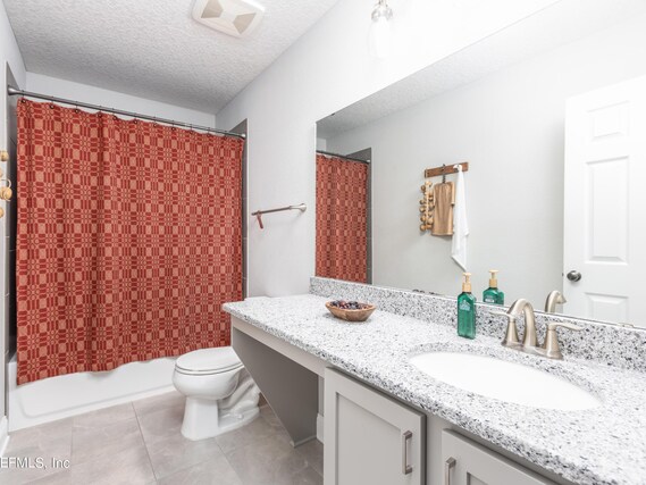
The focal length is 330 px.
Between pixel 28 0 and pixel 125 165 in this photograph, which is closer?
pixel 28 0

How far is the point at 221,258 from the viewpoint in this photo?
2568 millimetres

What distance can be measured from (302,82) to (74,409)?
2485 mm

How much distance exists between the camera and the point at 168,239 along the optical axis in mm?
2341

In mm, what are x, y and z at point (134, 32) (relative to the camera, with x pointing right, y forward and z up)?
(-1114, 1868, 1237)

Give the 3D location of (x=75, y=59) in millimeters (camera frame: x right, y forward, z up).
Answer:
(-1676, 2122, 1235)

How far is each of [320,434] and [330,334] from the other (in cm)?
104

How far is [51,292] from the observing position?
6.28 feet

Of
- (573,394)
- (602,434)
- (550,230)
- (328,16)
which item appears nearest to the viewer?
(602,434)

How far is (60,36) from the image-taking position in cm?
188

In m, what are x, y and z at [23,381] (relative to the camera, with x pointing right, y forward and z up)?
(-1.75, 1.82, -0.81)

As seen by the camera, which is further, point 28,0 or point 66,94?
point 66,94

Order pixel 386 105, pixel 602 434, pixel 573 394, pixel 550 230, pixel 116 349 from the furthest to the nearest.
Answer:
1. pixel 116 349
2. pixel 386 105
3. pixel 550 230
4. pixel 573 394
5. pixel 602 434

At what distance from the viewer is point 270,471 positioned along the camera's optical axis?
4.99ft

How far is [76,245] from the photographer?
6.58ft

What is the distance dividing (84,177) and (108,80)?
0.90 meters

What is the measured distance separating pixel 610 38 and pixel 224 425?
7.46 feet

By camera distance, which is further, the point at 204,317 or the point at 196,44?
the point at 204,317

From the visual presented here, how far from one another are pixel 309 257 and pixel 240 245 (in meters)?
0.93

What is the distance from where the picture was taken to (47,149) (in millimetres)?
1906

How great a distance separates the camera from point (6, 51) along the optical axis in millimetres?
1689

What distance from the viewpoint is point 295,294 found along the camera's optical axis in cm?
198

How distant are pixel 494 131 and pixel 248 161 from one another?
1928 mm
